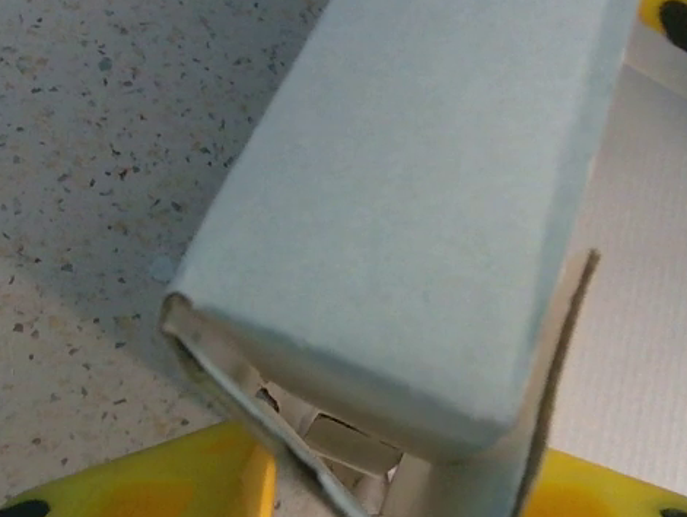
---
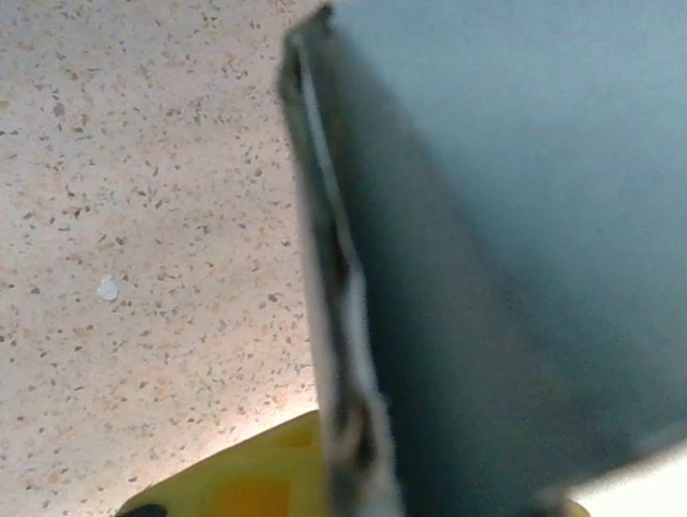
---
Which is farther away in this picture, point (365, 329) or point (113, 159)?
point (113, 159)
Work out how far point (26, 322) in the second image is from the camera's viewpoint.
20.7 cm
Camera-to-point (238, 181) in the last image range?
25.5 cm
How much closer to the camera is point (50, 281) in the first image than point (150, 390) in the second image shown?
7.7 cm
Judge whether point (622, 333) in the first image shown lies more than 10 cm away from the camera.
yes
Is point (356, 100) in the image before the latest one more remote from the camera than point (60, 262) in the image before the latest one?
no
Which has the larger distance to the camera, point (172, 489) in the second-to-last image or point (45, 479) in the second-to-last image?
point (45, 479) in the second-to-last image
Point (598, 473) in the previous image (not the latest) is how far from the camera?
7.1 cm
